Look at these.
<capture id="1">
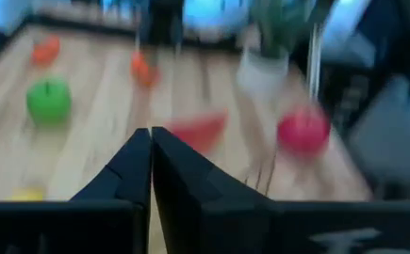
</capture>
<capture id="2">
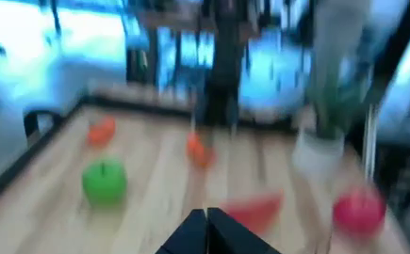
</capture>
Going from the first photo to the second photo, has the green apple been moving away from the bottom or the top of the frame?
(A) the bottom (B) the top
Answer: (B) the top
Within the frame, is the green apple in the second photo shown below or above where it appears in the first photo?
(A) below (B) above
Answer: (A) below
